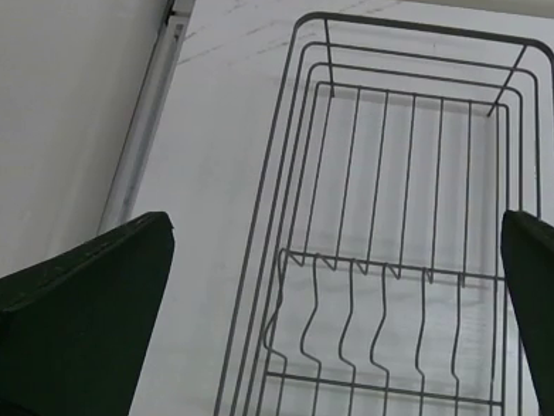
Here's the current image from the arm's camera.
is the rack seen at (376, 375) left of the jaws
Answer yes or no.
No

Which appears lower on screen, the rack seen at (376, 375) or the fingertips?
The rack seen at (376, 375)

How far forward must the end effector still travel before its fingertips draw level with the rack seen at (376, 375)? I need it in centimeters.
8.2

